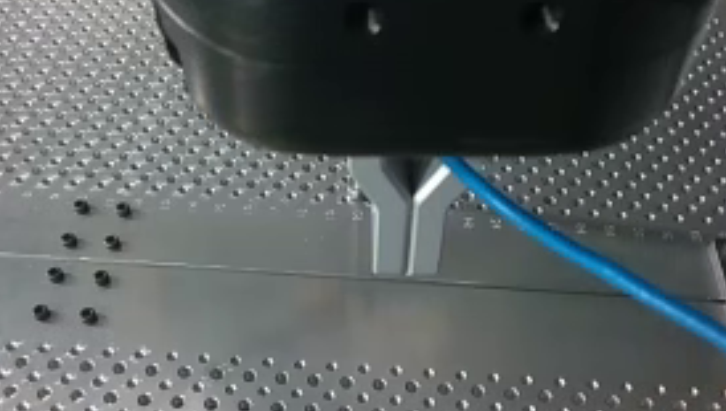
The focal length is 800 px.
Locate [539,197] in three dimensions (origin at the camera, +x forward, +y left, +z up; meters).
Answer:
(0.596, -0.130, 0.006)

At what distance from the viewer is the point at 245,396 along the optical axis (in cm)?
48.1

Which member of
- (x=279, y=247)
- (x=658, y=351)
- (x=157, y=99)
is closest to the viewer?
(x=658, y=351)

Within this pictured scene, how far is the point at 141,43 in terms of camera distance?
700mm

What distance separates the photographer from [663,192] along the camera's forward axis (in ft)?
1.980

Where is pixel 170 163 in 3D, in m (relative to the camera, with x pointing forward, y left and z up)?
(0.607, 0.145, 0.032)

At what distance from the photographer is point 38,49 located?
0.690 m

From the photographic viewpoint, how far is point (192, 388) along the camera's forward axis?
0.483 meters

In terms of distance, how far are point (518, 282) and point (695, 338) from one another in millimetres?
116

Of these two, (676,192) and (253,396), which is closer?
(253,396)

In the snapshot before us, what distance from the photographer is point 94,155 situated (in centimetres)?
61.0

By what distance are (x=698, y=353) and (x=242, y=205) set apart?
0.320 meters

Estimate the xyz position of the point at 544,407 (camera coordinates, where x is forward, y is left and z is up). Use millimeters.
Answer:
(483, -108, -121)

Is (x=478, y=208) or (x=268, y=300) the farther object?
(x=478, y=208)

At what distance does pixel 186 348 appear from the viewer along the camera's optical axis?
0.501 metres

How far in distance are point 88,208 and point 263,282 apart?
0.144 metres

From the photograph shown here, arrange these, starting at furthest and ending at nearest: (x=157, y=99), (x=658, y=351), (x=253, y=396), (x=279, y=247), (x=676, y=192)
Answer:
(x=157, y=99), (x=676, y=192), (x=279, y=247), (x=658, y=351), (x=253, y=396)

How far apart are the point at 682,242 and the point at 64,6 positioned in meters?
0.559

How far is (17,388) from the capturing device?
481mm

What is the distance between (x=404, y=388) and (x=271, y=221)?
0.520 feet

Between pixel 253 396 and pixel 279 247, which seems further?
pixel 279 247

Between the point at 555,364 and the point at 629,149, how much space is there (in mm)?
210

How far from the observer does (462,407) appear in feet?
1.590
